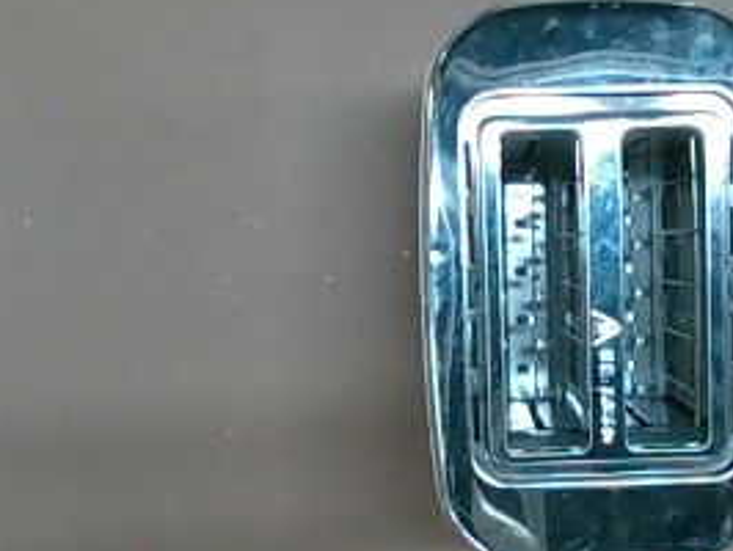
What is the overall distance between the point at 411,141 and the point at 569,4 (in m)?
0.195

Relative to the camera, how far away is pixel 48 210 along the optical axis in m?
0.653

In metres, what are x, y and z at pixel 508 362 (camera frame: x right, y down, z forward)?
(0.062, 0.038, 0.457)

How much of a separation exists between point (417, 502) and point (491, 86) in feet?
0.951

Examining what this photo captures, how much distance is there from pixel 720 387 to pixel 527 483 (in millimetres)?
94

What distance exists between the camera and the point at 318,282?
25.18 inches

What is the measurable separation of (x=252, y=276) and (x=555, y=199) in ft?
0.718

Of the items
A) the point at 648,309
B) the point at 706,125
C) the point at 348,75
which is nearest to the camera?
the point at 706,125

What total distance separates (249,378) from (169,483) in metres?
0.080

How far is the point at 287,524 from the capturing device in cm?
64.5

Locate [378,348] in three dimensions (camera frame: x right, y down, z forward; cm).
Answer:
(0.8, 4.4, 63.7)

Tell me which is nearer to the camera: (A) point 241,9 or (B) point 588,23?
(B) point 588,23

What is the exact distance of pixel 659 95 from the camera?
439 mm

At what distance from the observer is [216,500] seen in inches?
25.52

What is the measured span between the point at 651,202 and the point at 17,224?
373 mm

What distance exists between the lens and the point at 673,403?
0.521 metres

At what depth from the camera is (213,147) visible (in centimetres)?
64.4

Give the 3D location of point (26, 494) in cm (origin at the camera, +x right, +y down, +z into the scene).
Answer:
(-20.3, 13.2, 65.9)

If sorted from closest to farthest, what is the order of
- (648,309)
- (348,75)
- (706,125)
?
1. (706,125)
2. (648,309)
3. (348,75)

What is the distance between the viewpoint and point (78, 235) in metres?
0.652

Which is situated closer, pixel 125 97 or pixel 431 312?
pixel 431 312

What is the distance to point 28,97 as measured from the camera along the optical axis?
0.653 m
